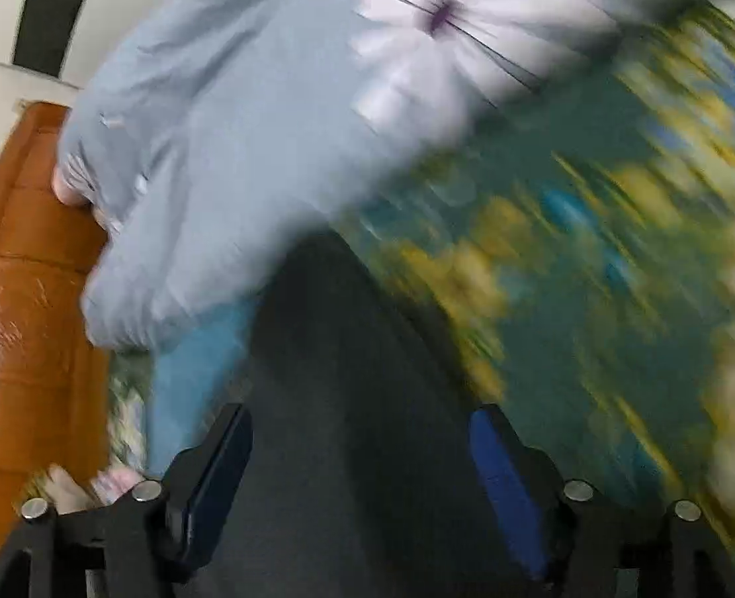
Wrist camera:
- From the camera, how far is the wooden headboard @ <16, 348>?
- About 832 mm
- what depth is the point at <100, 31> at
- About 1057 mm
- Tell me how far into the scene the point at <87, 311> sits, measured from the camera.
- About 633 mm
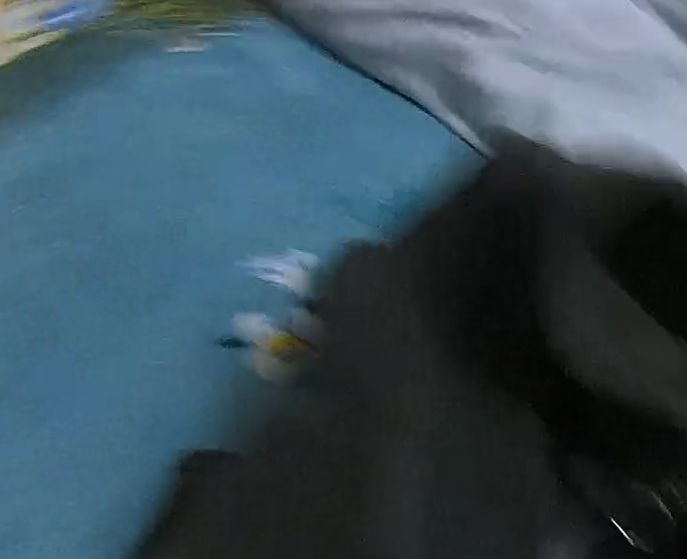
- From the camera, how far is the point at <249, 162>?
- About 344 mm
- what depth is the point at <274, 41> at
- About 433 mm
- Tell me how far into the scene the point at <196, 295> sits, measured from the camera.
- About 279 mm
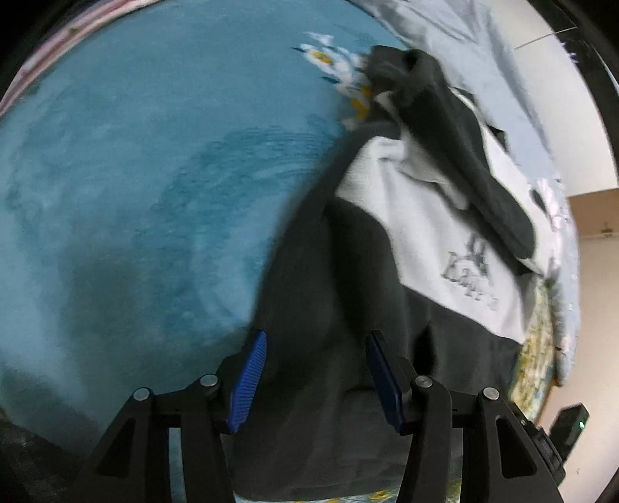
- From the camera, how far is the teal blanket @ <127, 184>?
- About 118 mm
- what depth is the point at <227, 220> at
- About 138 mm
- Tell me how far into the scene the point at <133, 204> sits, measured from the camera.
- About 118 mm
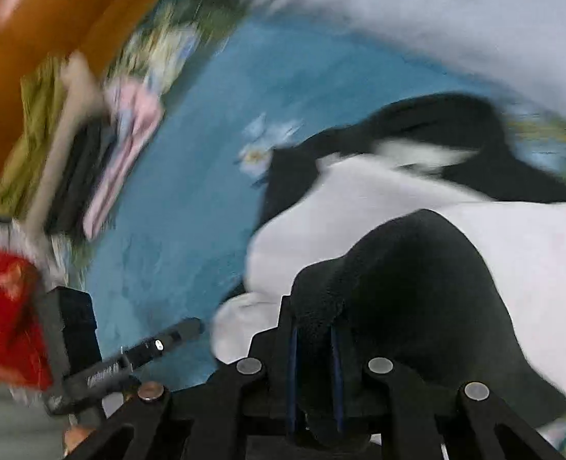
- From the camera, how far is the point at <80, 217>?
- About 575 mm
- what depth is the point at <256, 105> at
- About 441 mm
- Tell me how far into the scene the point at <248, 201> sits, measured from the camera.
- About 407 mm
